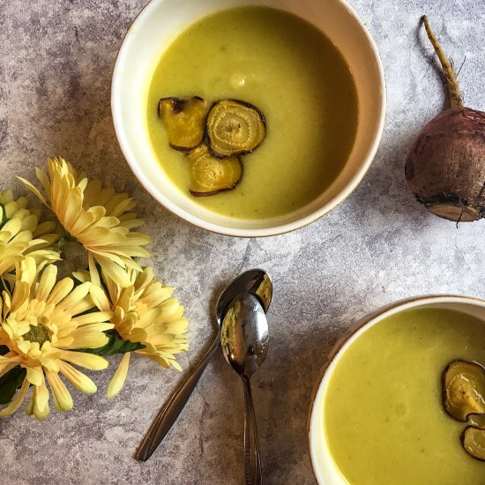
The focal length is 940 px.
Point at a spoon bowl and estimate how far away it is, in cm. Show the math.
Location: (245, 334)
Endpoints: (244, 375), (245, 293)
Size in the image = √((245 − 244)² + (375 − 293)²) = 82 px
Real size ≈ 5.2 cm
Distance from the camera = focal length × real size ÷ size in the image = 940 × 5.2 ÷ 82 = 59.6 cm
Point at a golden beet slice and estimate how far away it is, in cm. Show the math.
Location: (235, 128)
Endpoints: (207, 133), (264, 122)
Size in the image = √((264 − 207)² + (133 − 122)²) = 58 px
Real size ≈ 3.4 cm
Distance from the camera = focal length × real size ÷ size in the image = 940 × 3.4 ÷ 58 = 55.1 cm
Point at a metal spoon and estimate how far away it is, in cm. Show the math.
Location: (190, 382)
Endpoints: (140, 458), (260, 271)
Size in the image = √((260 − 140)² + (458 − 271)²) = 222 px
Real size ≈ 14.3 cm
Distance from the camera = focal length × real size ÷ size in the image = 940 × 14.3 ÷ 222 = 60.5 cm
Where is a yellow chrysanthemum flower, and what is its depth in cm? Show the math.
Location: (93, 218)
Endpoints: (48, 160), (140, 270)
Size in the image = √((140 − 48)² + (270 − 160)²) = 143 px
Real size ≈ 8.5 cm
Distance from the camera = focal length × real size ÷ size in the image = 940 × 8.5 ÷ 143 = 55.9 cm
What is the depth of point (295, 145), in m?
0.567
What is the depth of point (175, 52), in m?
0.570
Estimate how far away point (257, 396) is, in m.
0.612
